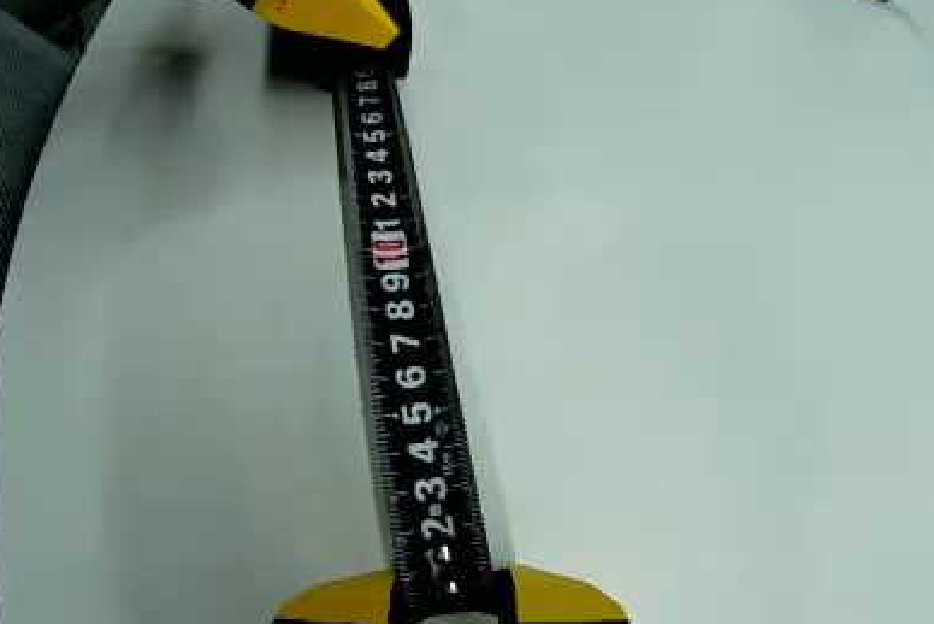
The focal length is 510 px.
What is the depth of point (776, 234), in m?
0.16
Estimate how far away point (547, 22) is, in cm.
20.5
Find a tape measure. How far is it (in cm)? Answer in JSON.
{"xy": [424, 463], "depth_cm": 11.5}
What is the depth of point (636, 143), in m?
0.18
